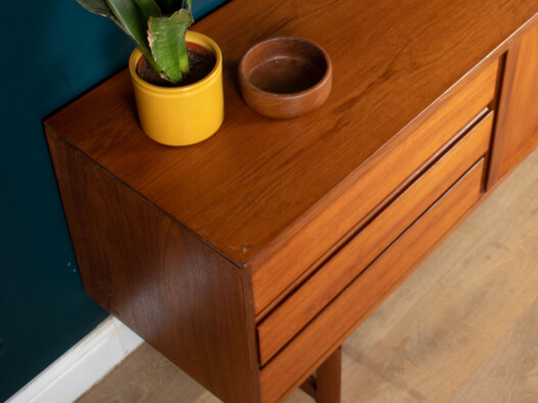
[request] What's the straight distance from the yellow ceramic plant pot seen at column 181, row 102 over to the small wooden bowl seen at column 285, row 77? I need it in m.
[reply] About 0.2 metres
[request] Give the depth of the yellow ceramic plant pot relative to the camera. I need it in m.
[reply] About 2.3 metres
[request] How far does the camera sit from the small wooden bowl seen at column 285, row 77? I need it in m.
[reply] About 2.4 metres
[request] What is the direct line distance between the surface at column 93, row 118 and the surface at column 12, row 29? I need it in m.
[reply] About 0.2 metres
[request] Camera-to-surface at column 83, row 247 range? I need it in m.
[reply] About 2.5 metres
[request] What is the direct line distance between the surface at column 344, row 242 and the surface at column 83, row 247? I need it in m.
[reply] About 0.5 metres
